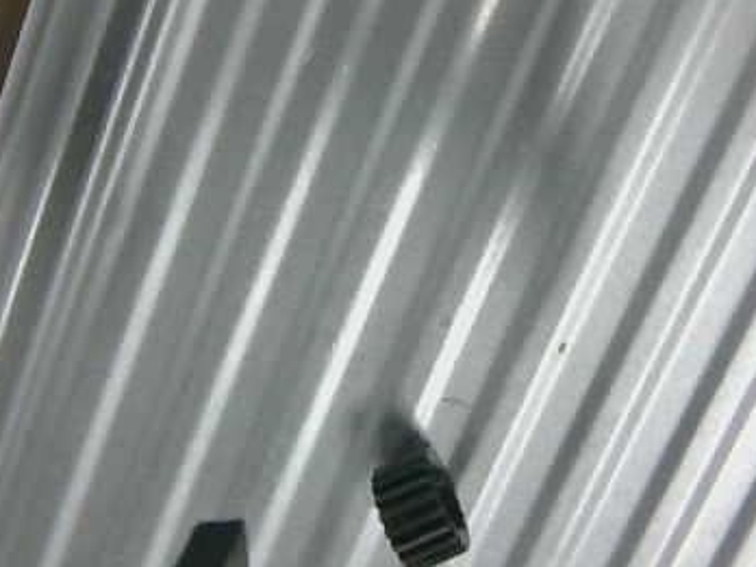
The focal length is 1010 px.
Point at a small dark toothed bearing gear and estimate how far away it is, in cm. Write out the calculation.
Pixel: (416, 492)
Edge pixels: (398, 455), (441, 562)
Size in pixels = √((441 - 398)² + (562 - 455)²) = 115 px
Real size ≈ 2.1 cm
Distance from the camera = focal length × real size / size in pixels = 1010 × 2.1 / 115 = 18.4 cm
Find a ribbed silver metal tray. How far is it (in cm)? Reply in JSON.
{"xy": [526, 72], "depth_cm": 19.0}
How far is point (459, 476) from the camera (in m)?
0.208
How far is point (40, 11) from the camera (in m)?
0.187
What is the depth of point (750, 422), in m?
0.206
